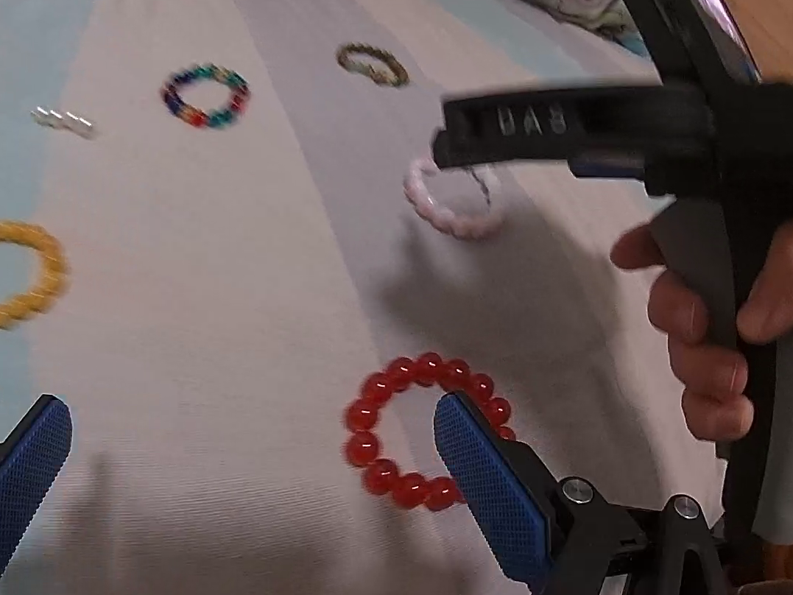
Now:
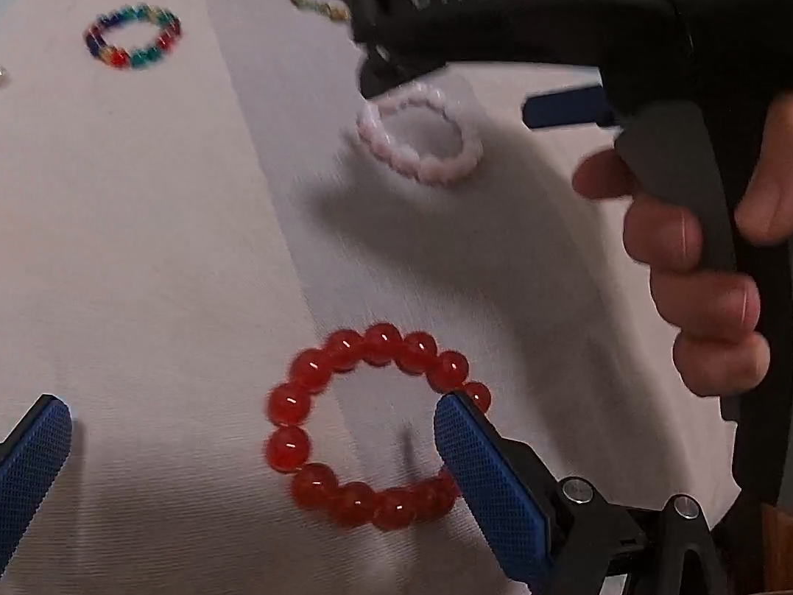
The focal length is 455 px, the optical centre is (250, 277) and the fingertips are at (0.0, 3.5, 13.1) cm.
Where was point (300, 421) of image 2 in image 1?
[372, 427]
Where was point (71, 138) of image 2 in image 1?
[167, 192]
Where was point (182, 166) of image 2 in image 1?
[266, 221]
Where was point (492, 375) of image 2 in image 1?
[513, 393]
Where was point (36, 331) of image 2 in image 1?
[157, 359]
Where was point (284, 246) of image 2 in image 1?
[353, 289]
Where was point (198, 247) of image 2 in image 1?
[286, 290]
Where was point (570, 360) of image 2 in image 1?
[576, 382]
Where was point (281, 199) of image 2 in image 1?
[348, 250]
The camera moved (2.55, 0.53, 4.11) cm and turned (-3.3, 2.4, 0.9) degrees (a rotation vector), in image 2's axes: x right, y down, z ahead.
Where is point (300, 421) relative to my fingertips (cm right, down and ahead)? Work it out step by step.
Same point in image 1: (372, 427)
Lens distortion: too large to triangulate
Depth ~ 12.9 cm
Right of the camera = (x - centre x) * depth / focal length = (300 - 250) * 12.9 / 455 = 1.4 cm
Down from the camera = (y - centre y) * depth / focal length = (421 - 277) * 12.9 / 455 = 4.1 cm
From the fingertips = (right, down, depth) - fingertips = (1.4, 4.1, 12.9) - (0.0, 3.5, 13.1) = (1.4, 0.6, -0.2) cm
If I closed now, would that point be between the fingertips? yes
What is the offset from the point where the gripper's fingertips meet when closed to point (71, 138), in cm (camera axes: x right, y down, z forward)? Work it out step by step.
Same point in image 1: (167, 192)
Lens distortion: too large to triangulate
Depth ~ 18.3 cm
Right of the camera ~ -7.9 cm
Down from the camera ~ -6.2 cm
From the fingertips = (right, down, depth) - fingertips = (-7.9, -6.2, 18.3) - (0.0, 3.5, 13.1) = (-7.9, -9.7, 5.2) cm
If I closed now, would that point be between the fingertips? no
